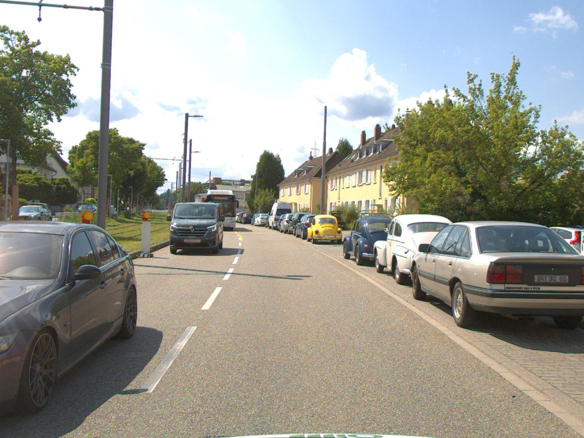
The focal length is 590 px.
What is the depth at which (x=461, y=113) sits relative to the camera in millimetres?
32745

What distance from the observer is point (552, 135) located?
33.3 metres

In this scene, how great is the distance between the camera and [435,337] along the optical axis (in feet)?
24.8

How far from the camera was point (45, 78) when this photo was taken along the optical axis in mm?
34702

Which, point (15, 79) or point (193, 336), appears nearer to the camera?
point (193, 336)

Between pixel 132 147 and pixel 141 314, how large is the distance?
218ft

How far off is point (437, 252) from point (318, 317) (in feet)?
8.20

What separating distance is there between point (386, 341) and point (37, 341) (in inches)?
161

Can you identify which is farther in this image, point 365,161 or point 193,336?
point 365,161

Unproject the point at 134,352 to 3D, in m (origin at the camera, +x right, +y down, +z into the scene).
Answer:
(-1.75, 1.42, 6.63)

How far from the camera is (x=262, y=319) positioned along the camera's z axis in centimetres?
876

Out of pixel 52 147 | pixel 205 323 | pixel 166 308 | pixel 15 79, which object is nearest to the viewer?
pixel 205 323

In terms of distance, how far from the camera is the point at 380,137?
65472mm

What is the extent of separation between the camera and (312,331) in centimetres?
786

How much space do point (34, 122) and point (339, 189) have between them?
38.2m

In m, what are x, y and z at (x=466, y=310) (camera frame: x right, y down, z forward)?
(2.40, 1.20, 8.04)

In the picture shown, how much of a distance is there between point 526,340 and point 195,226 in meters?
17.0

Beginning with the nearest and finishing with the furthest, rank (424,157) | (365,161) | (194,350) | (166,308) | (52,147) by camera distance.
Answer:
(194,350)
(166,308)
(424,157)
(52,147)
(365,161)

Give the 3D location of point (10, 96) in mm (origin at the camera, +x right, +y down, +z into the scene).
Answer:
(-15594, -6503, 33009)

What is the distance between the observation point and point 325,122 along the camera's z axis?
52.4 m

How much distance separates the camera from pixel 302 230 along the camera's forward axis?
118 ft

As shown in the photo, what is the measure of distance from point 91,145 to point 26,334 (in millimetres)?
68629

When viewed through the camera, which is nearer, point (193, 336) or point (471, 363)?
point (471, 363)
